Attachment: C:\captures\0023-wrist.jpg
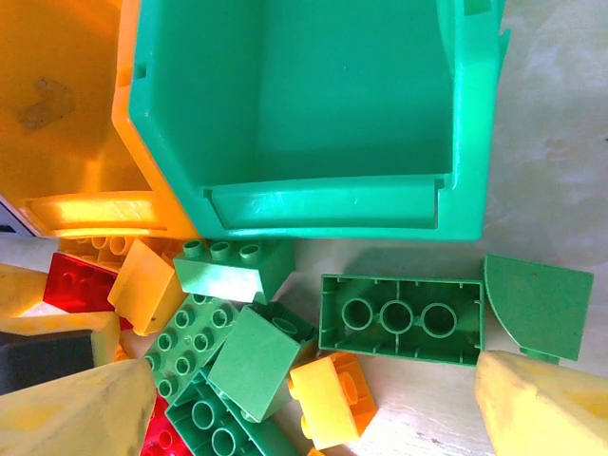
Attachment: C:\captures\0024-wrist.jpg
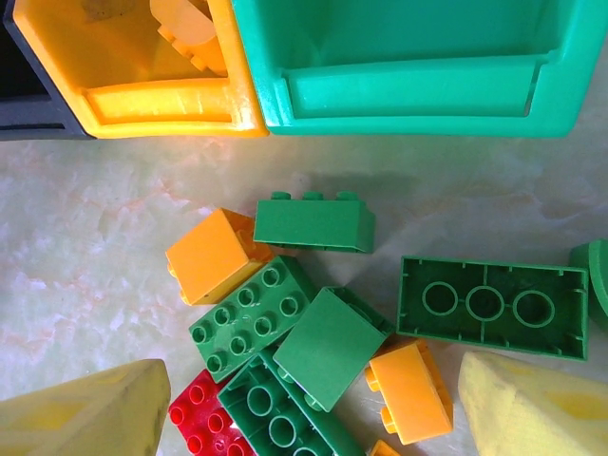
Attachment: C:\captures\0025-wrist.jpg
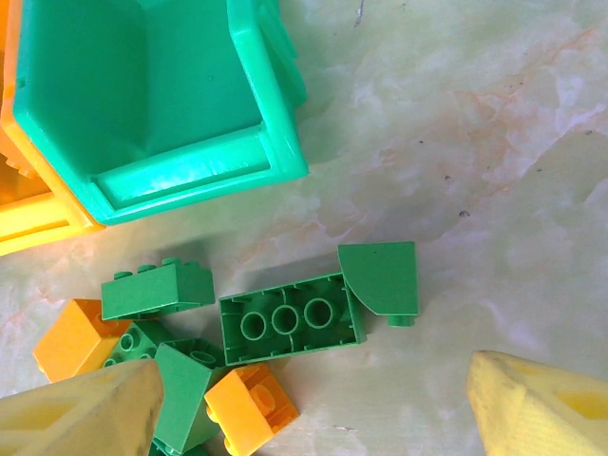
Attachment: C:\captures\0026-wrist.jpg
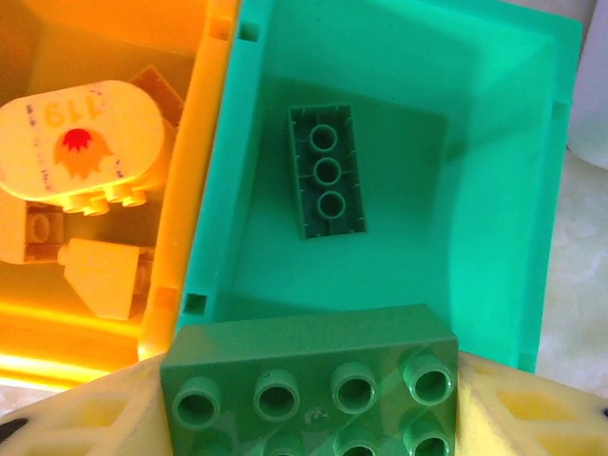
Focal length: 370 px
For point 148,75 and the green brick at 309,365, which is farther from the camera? point 148,75
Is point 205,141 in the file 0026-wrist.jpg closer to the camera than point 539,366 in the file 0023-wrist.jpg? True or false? false
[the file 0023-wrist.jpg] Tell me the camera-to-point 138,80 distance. 13.6 cm
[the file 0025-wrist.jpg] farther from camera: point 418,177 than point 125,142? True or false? false
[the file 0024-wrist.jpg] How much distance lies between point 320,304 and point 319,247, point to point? 2.9 cm
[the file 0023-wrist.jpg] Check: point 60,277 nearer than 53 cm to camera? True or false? true
